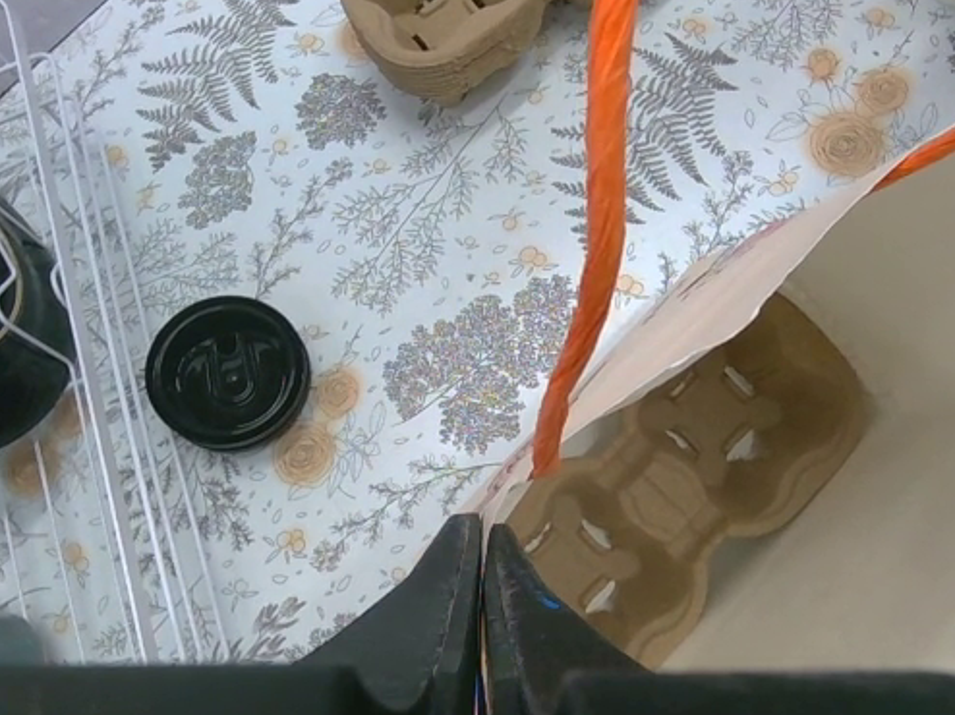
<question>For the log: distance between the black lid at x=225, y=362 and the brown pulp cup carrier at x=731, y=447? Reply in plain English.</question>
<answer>approx 289 mm</answer>
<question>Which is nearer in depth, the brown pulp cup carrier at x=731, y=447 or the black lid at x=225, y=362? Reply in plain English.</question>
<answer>Pretty sure it's the brown pulp cup carrier.</answer>
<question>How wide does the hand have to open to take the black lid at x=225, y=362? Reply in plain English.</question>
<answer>I'd put it at 92 mm.</answer>
